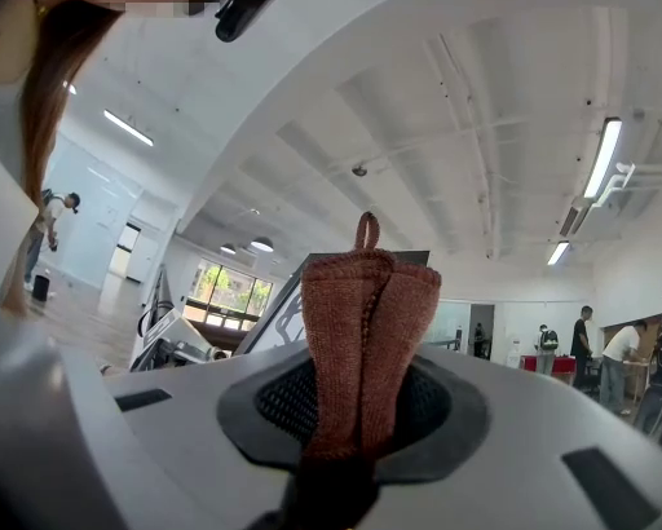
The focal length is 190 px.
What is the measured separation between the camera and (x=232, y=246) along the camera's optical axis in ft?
23.855

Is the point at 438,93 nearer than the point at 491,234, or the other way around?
the point at 438,93

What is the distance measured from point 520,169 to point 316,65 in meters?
3.219

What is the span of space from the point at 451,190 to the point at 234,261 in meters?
8.715

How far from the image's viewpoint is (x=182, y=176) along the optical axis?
5.213 metres

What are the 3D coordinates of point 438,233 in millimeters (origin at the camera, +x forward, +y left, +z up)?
(4766, -2925, 825)

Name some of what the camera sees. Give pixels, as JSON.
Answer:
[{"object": "cloth", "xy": [365, 322]}]

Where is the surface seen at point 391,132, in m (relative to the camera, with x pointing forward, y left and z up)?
(2.458, -0.876, 1.999)

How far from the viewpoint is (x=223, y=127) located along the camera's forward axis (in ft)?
10.841

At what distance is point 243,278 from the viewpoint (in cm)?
922.4

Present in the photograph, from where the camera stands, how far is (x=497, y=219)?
10.556 feet

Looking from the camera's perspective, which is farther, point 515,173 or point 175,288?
point 175,288

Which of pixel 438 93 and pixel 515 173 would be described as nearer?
pixel 438 93

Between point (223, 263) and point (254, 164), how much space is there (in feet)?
18.183

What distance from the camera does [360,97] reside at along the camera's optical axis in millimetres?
2055

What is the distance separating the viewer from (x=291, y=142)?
3.317m

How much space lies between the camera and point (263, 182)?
471.5 cm

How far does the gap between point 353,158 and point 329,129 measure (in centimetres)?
72.2
